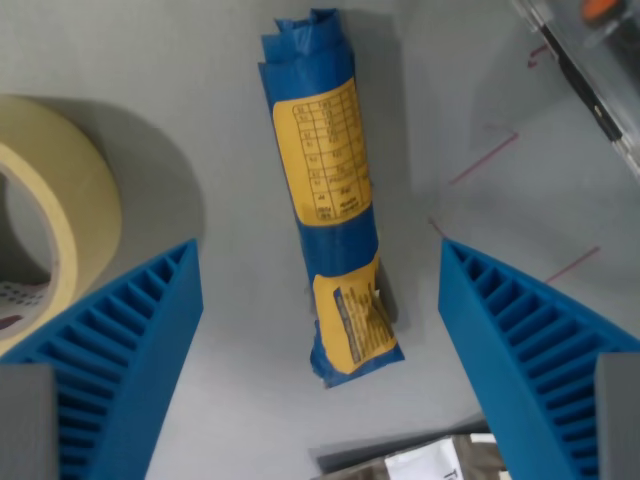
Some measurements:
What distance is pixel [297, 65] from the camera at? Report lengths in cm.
The depth is 21.1 centimeters.
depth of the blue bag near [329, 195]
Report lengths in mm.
228 millimeters from the camera.
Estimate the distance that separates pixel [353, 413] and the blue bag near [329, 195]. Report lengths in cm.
Somewhere around 13.1 centimeters.
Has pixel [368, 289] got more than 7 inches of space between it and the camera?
yes
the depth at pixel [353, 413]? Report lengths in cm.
Close to 30.7 centimeters.
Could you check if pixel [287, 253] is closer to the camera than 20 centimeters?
no
